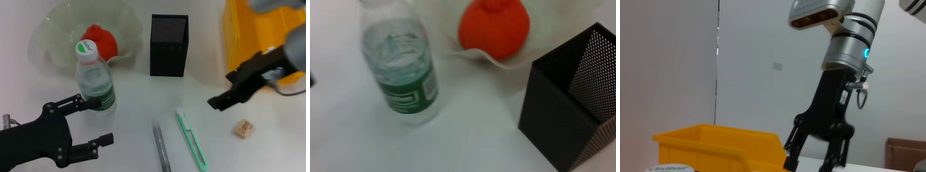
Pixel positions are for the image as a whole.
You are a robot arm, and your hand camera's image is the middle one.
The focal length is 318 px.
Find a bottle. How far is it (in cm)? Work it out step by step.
Pixel: (400, 63)
Edge pixels: (368, 66), (431, 53)
Apparent span = sqrt((431 - 368)^2 + (66 - 53)^2) = 64 px
Real span: about 5.8 cm
Distance = focal length * real span / apparent span = 318 * 5.8 / 64 = 28.8 cm
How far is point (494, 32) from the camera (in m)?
0.356
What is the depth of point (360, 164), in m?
0.347
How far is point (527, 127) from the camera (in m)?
0.329
